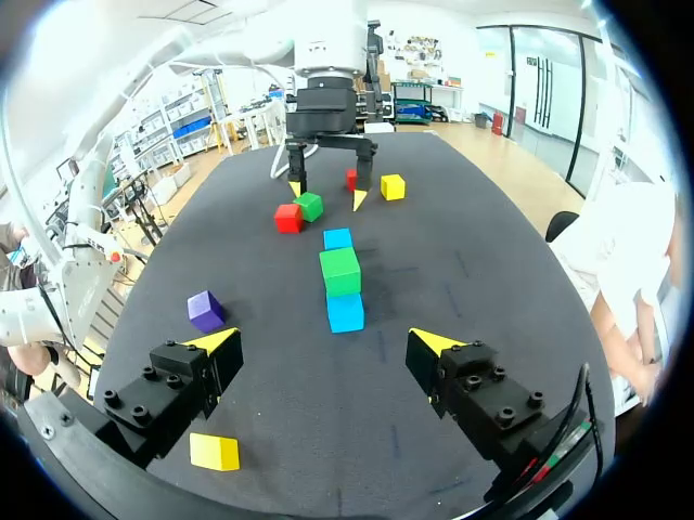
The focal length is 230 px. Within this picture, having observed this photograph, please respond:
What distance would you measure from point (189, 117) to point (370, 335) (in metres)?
4.77

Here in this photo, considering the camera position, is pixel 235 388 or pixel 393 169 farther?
pixel 393 169

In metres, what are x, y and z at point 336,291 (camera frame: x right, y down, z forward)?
(0.004, 0.034, 0.193)

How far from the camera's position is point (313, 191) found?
39.8 cm

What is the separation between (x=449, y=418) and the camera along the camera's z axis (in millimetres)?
131

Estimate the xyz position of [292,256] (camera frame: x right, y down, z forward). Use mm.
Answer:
(-50, 6, 287)

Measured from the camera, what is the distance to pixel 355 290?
196mm

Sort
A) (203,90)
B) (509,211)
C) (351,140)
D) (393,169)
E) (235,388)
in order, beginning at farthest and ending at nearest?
(203,90) > (393,169) > (509,211) > (351,140) > (235,388)

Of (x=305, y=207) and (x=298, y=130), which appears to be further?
(x=305, y=207)

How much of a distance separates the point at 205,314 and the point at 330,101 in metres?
0.27

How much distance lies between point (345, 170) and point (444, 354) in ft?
1.40

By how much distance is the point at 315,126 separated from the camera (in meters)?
0.22

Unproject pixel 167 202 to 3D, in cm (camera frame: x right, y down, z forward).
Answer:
(-207.7, -63.1, 231.3)

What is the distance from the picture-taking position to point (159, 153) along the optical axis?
10.938ft

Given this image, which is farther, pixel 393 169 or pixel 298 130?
pixel 393 169

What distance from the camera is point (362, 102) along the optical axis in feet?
9.75

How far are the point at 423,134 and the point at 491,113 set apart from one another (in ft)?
15.67

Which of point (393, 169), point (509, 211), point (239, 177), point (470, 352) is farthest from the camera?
point (239, 177)

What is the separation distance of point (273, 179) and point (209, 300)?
32.1cm

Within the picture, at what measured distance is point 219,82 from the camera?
9.291 ft

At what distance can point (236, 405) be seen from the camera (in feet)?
0.52

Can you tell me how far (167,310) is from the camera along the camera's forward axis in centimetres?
24.0

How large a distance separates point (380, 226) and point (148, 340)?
0.35 metres
